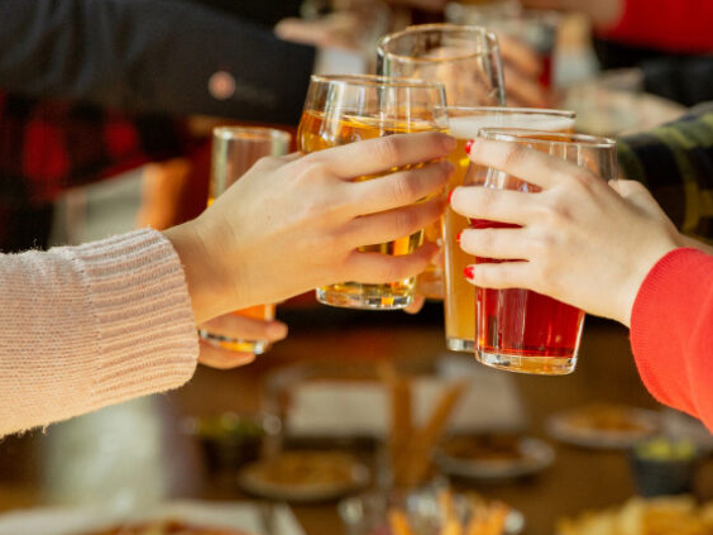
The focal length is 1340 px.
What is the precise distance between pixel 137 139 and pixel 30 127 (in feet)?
0.58

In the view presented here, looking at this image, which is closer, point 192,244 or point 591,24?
point 192,244

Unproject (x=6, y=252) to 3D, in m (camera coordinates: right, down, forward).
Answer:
(-0.23, -0.01, 0.92)

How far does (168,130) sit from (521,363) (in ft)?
4.86

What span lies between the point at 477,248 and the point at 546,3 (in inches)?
58.4

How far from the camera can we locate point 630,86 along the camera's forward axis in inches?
69.1

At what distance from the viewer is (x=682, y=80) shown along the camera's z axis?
2015mm

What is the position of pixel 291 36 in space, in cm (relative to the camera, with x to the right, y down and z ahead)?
(-8, -30, 177)

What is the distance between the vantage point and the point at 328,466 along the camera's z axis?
2.04 m

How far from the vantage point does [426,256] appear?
3.06ft

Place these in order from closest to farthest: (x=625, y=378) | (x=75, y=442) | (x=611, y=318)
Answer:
(x=611, y=318) → (x=75, y=442) → (x=625, y=378)

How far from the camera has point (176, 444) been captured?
2194 millimetres

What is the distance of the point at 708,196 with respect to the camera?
3.85 ft

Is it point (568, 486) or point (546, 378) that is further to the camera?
point (546, 378)

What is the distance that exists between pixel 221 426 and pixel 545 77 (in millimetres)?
803

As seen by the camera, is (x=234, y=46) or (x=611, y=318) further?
(x=234, y=46)

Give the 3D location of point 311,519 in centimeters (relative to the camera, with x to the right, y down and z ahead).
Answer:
(-6, 35, 185)

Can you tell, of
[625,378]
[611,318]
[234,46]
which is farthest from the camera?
[625,378]

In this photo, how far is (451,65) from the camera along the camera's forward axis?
1.03 meters

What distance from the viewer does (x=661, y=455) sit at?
1879 millimetres

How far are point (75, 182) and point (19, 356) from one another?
1447 mm

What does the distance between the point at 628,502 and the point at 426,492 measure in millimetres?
359

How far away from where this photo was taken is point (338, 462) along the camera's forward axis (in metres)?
2.06
